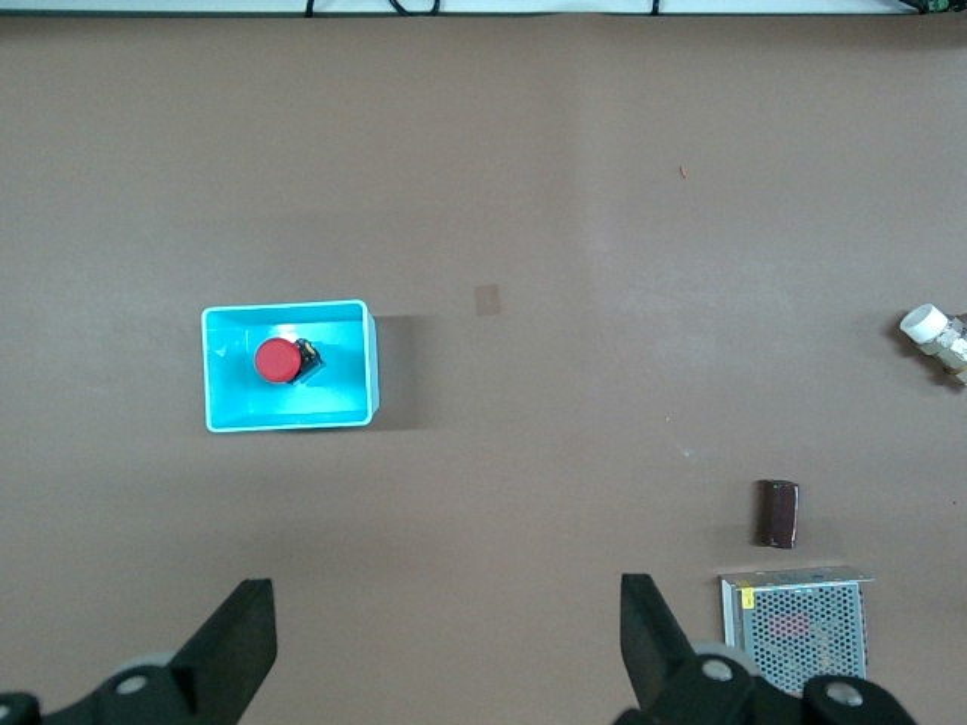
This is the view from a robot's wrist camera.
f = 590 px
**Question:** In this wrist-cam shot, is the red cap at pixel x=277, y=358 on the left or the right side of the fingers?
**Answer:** left

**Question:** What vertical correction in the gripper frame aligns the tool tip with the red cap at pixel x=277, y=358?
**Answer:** 0.042 meters up

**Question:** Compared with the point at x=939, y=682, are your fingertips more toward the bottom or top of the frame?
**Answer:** top

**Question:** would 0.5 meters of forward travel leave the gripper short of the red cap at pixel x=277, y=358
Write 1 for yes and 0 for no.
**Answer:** 0

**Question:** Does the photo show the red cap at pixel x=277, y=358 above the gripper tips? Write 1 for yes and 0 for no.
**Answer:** 1

